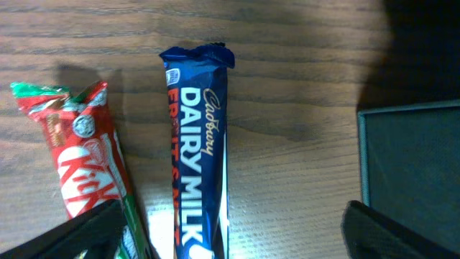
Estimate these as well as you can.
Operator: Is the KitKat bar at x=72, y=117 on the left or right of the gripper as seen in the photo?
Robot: Left.
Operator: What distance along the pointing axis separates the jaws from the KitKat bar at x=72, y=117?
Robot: 2.1 centimeters.
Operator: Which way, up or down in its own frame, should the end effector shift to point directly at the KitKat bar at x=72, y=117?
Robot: Up.
